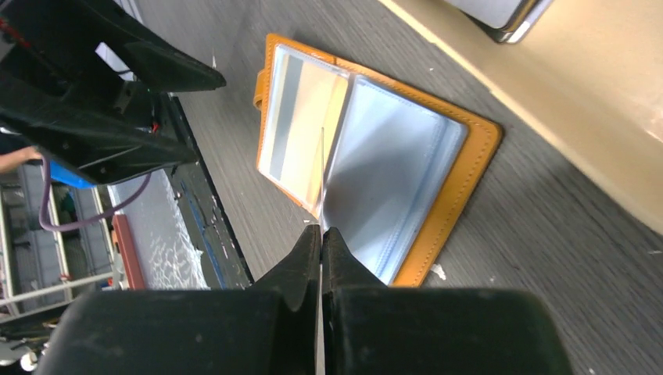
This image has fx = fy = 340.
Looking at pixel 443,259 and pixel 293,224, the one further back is pixel 293,224.
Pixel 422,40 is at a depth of 156 mm.
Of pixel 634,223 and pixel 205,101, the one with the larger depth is pixel 205,101.
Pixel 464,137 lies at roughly 140 mm from the camera.
